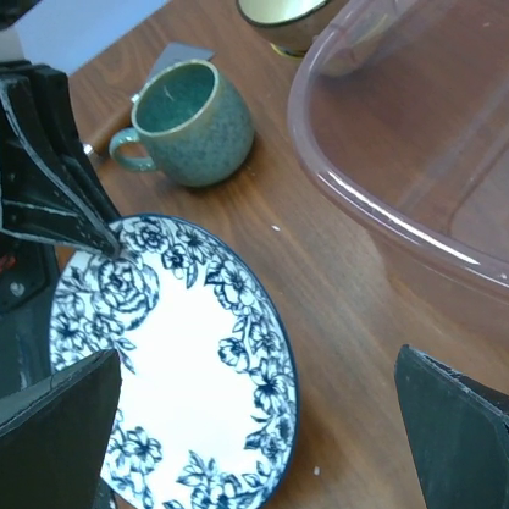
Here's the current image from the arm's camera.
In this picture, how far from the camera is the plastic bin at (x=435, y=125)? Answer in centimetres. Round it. roughly 42 cm
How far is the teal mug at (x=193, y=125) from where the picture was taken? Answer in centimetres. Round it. roughly 42 cm
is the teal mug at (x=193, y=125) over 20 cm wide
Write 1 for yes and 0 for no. 0
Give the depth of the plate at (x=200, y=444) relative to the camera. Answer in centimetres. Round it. roughly 33 cm
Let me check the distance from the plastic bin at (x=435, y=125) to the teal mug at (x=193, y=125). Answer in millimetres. roughly 212 mm
